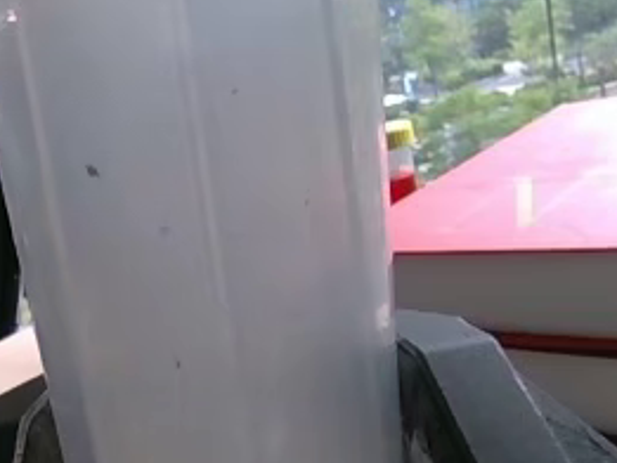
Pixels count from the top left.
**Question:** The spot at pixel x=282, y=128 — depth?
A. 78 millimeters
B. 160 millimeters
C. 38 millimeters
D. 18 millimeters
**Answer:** A

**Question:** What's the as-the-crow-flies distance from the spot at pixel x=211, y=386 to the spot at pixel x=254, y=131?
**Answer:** 21 millimeters

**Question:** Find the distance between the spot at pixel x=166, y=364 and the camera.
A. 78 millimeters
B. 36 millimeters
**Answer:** A

